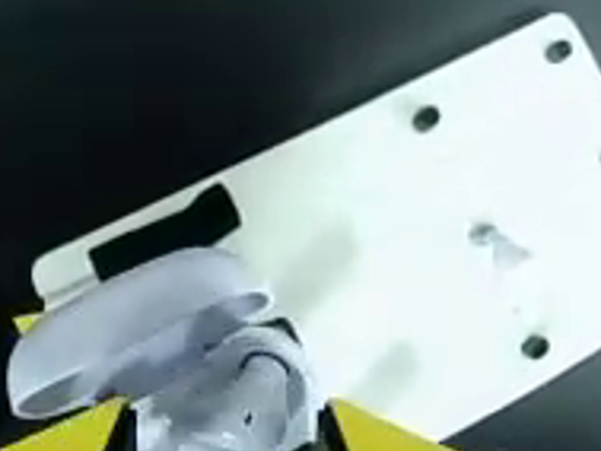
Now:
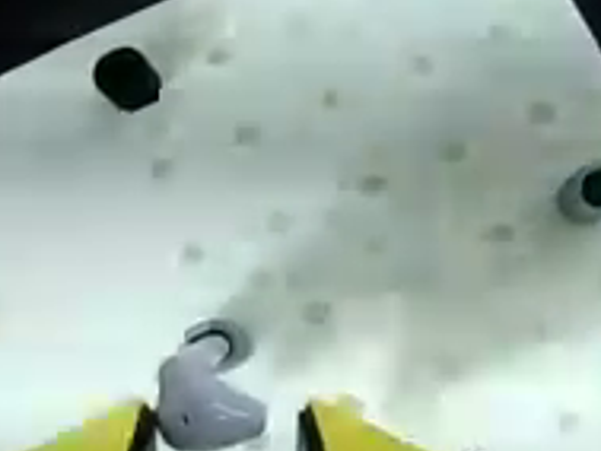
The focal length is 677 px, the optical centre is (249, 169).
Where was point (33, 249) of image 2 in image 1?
[386, 201]
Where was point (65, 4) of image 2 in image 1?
[360, 69]
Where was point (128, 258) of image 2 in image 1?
[435, 200]
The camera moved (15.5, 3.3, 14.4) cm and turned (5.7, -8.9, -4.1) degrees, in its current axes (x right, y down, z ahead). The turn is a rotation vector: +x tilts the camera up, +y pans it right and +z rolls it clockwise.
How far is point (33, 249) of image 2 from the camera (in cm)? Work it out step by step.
In image 1: (386, 201)
Lens distortion: too large to triangulate
Depth ≈ 14.5 cm
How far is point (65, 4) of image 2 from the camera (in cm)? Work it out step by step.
In image 1: (360, 69)
Lens distortion: too large to triangulate
Depth ≈ 17.1 cm
